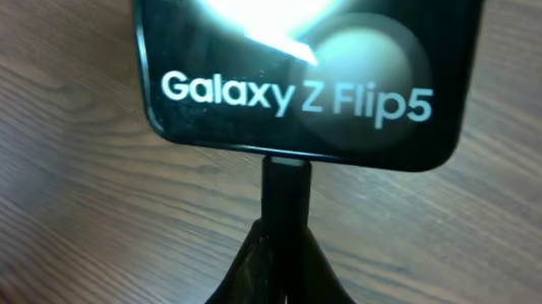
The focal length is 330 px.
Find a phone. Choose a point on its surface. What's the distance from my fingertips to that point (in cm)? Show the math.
Where the fingertips would meet: at (289, 240), depth ≈ 9.5 cm
Phone: at (307, 34), depth ≈ 6.5 cm
Ahead = object depth − fingertip depth = 6.5 − 9.5 = -3.0 cm
Right of the fingertips ≈ 0.4 cm
Down from the fingertips ≈ -5.2 cm
Total distance = √(ahead² + right² + down²) = √((-3.0)² + 0.4² + (-5.2)²) = 6.0 cm
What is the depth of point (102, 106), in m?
0.318
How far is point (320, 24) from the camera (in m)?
0.064
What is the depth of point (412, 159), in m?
0.067
